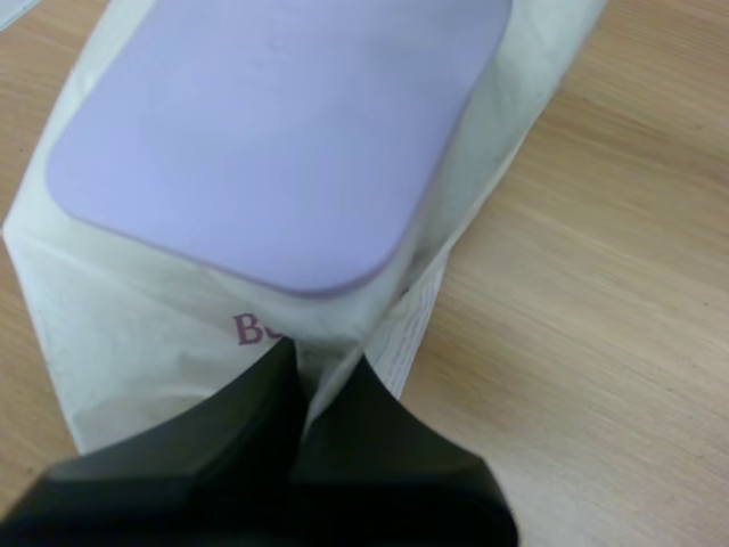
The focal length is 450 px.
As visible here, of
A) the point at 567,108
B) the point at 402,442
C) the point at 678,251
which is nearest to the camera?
the point at 402,442

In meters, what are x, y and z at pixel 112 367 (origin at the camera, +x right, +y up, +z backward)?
(-0.086, -0.032, -0.146)

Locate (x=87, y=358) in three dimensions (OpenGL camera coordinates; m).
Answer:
(-0.095, -0.029, -0.146)

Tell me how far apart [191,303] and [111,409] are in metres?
0.042

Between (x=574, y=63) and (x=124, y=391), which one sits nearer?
(x=124, y=391)

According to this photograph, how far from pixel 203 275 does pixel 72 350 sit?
0.052 metres

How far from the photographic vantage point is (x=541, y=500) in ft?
0.431

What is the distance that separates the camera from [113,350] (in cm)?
14.7

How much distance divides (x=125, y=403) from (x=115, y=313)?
3.1 centimetres

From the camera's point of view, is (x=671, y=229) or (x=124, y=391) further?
(x=671, y=229)

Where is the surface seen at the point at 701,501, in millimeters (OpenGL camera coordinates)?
(101, -71, -134)

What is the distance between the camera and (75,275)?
5.99 inches

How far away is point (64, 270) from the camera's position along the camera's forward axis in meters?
0.153

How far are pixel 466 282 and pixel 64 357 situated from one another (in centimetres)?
13.8

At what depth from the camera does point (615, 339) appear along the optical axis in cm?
15.2

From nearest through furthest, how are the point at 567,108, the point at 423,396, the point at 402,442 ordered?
the point at 402,442 < the point at 423,396 < the point at 567,108

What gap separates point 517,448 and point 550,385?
2.3 cm

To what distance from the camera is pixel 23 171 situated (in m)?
0.157

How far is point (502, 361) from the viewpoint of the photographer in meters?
0.146

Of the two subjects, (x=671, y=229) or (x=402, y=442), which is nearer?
(x=402, y=442)

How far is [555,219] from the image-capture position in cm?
16.9

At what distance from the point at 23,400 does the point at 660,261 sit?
0.218 meters

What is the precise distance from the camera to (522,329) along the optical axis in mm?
151
